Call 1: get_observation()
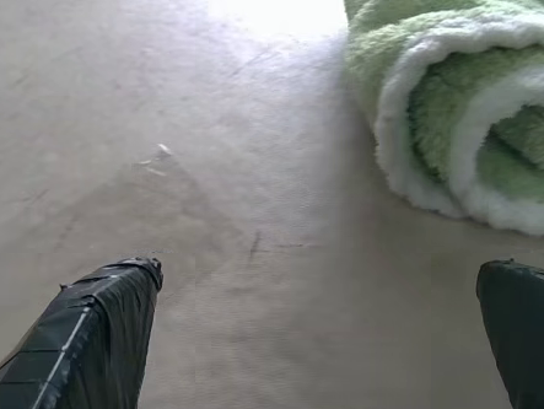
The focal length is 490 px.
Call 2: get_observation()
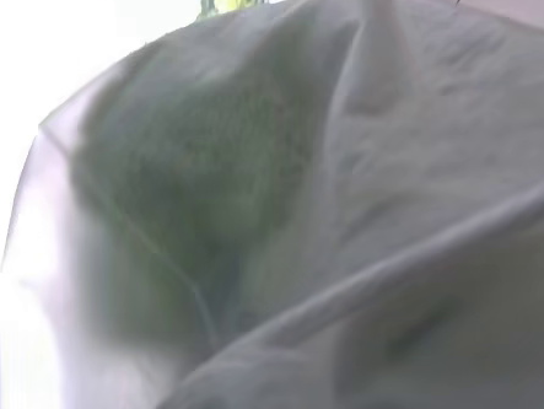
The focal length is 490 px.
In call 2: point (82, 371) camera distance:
5 inches
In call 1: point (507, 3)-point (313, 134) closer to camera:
point (507, 3)
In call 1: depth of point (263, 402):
4 inches
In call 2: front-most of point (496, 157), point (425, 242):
point (425, 242)
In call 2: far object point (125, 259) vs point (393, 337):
point (125, 259)
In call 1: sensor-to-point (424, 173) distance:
5 inches
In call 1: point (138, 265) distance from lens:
4 inches
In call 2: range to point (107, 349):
6 inches
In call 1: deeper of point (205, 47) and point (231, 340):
point (205, 47)
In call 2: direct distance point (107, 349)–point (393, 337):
3 inches
